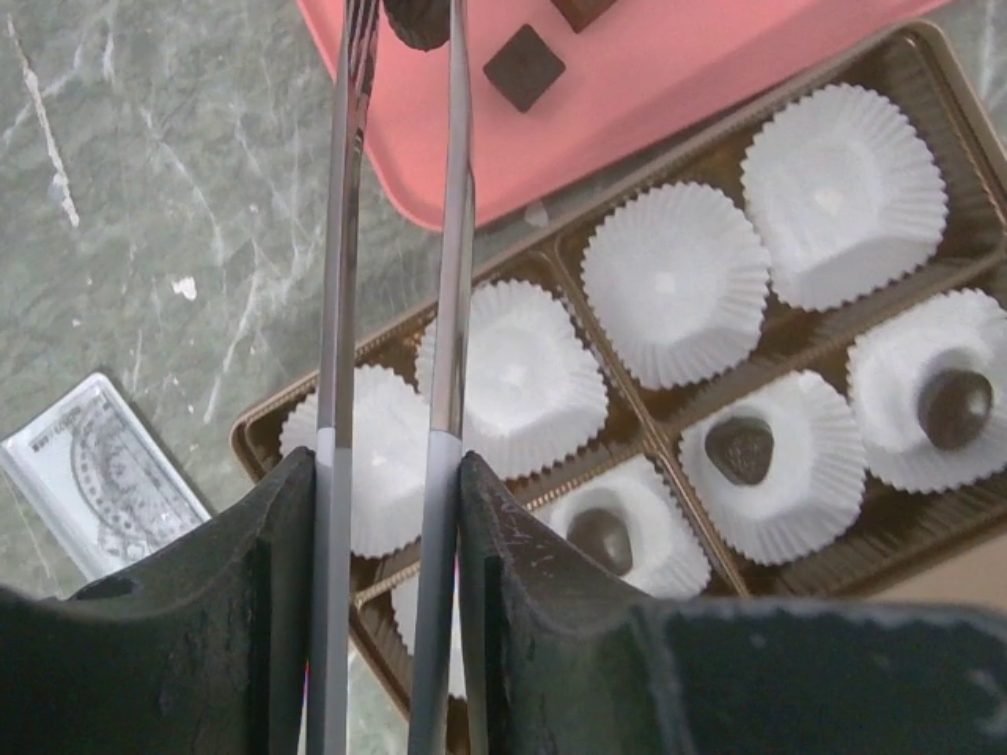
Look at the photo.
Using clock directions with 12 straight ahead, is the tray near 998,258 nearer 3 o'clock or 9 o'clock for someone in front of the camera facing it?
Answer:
9 o'clock
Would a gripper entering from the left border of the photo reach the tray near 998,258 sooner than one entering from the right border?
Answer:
no
